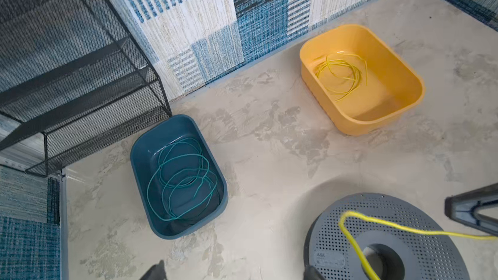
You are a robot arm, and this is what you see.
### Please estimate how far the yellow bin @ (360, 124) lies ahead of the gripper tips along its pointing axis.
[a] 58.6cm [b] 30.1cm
[b] 30.1cm

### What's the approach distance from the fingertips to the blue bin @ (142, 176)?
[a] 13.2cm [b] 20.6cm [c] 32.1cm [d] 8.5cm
[c] 32.1cm

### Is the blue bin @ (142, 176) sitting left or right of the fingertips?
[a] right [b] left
[b] left

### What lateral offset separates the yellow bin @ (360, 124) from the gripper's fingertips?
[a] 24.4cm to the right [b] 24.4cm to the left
[a] 24.4cm to the right

